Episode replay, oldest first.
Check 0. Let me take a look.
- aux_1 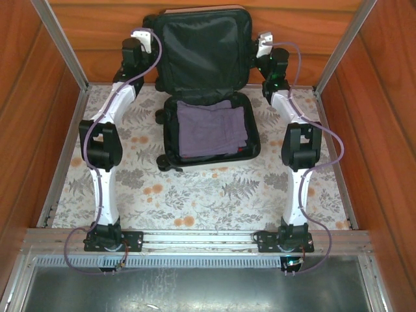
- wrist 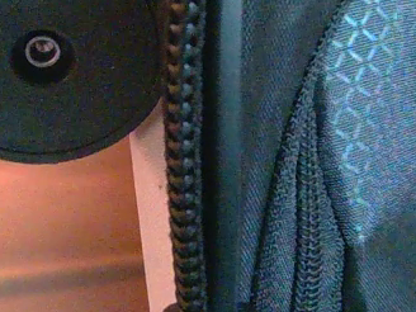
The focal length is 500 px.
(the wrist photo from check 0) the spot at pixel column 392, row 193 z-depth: 6.4 in.
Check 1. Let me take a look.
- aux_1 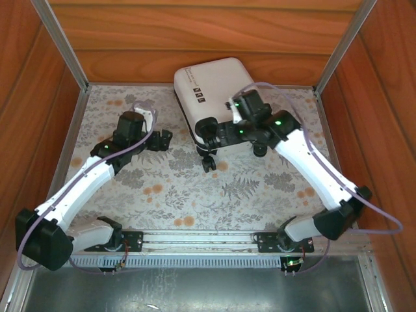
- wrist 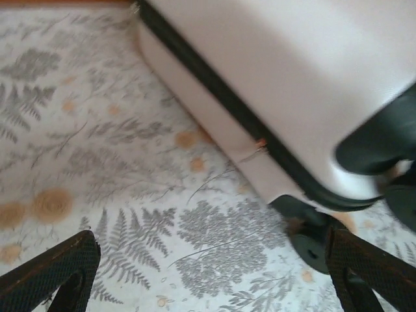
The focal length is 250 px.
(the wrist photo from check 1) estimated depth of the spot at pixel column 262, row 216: 12.8 in.
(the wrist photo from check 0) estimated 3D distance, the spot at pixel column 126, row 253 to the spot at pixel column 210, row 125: 7.3 in.
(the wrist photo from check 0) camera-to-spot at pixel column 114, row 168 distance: 8.4 in.
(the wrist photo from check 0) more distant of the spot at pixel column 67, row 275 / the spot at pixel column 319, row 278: The spot at pixel column 67, row 275.
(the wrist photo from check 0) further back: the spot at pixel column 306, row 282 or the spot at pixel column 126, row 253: The spot at pixel column 126, row 253.
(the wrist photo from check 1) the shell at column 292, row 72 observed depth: 7.0 in.
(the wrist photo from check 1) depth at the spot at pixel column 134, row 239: 11.1 in.
